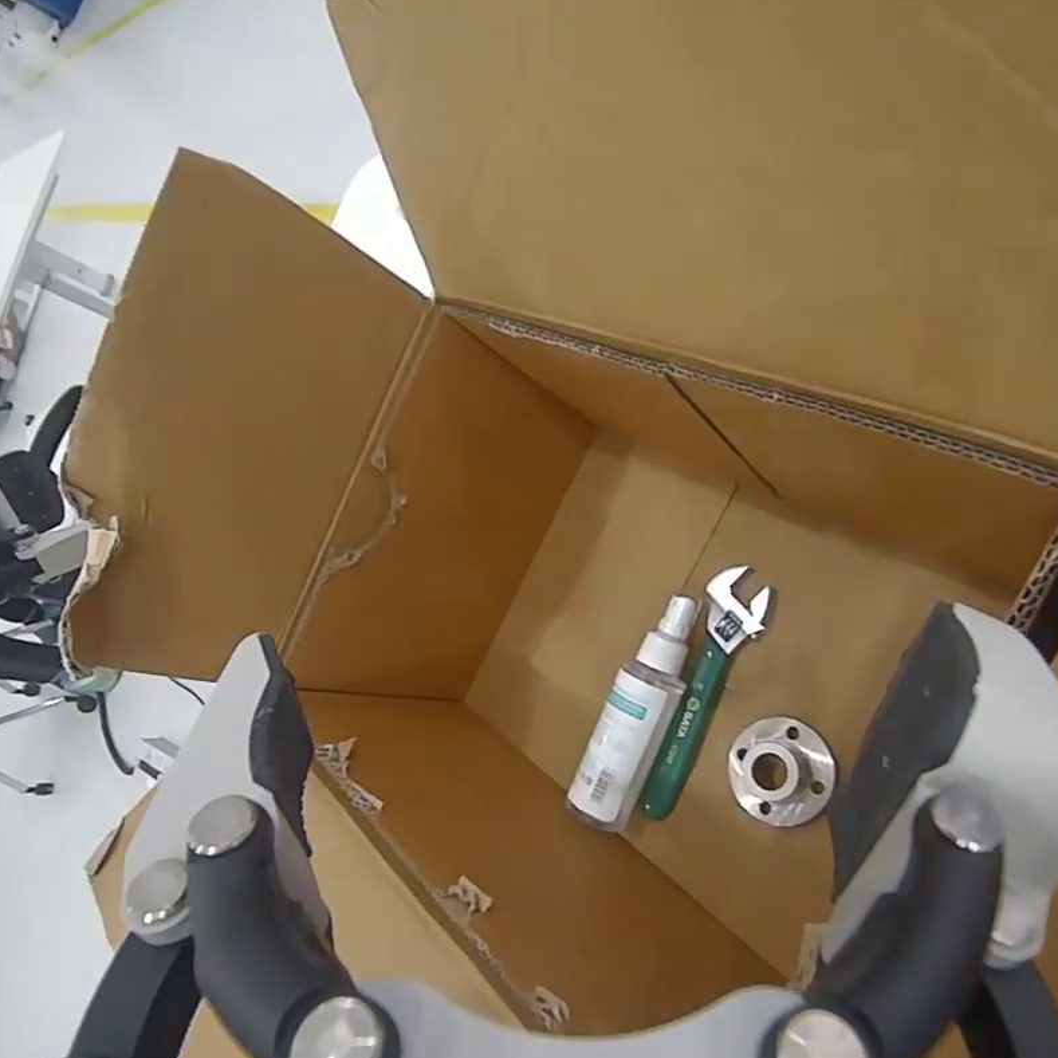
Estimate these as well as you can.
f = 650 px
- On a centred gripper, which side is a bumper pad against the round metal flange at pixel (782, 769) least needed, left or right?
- Left.
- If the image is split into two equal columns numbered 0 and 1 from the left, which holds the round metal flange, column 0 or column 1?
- Column 1.
